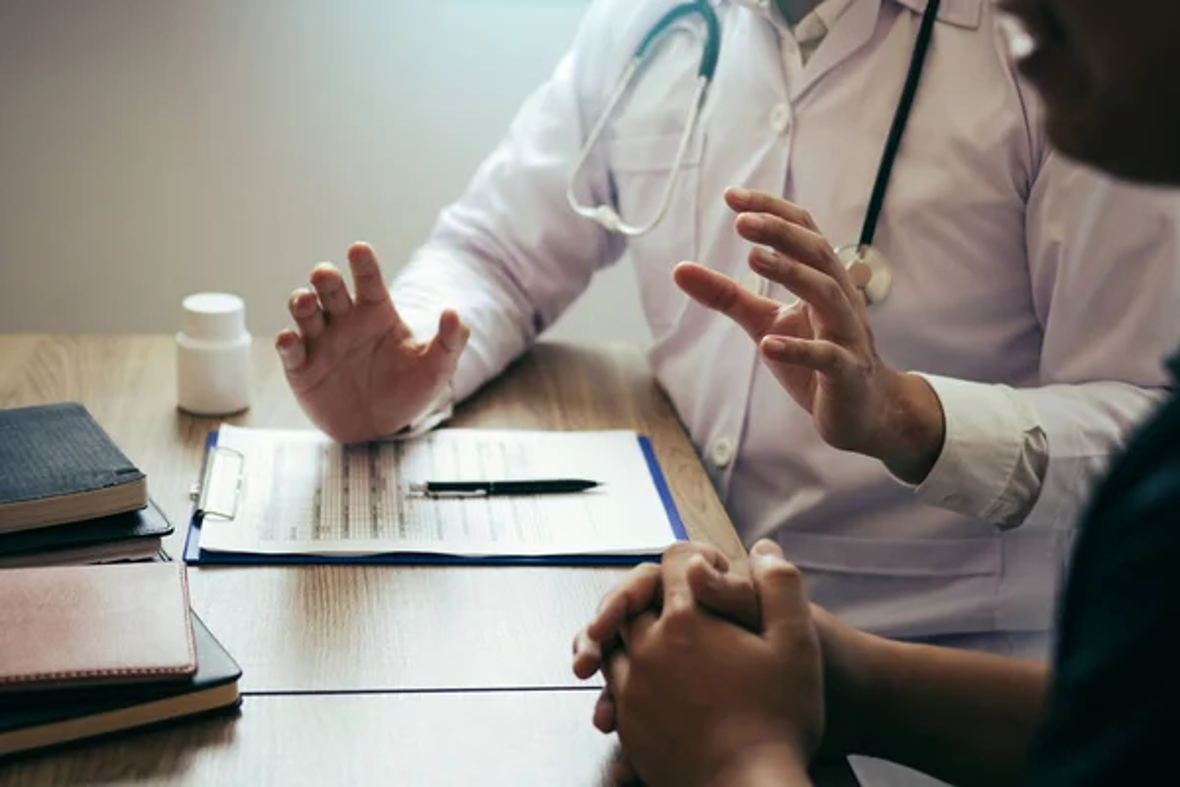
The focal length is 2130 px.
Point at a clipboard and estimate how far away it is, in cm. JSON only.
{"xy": [229, 490], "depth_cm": 138.4}
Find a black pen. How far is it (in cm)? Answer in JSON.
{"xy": [500, 486], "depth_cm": 141.9}
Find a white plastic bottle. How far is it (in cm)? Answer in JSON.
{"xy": [213, 355], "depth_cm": 151.9}
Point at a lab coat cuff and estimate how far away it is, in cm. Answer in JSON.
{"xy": [978, 449], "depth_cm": 137.6}
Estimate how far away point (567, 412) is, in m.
1.591
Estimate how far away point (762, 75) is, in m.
1.559
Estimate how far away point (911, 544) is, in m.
1.523
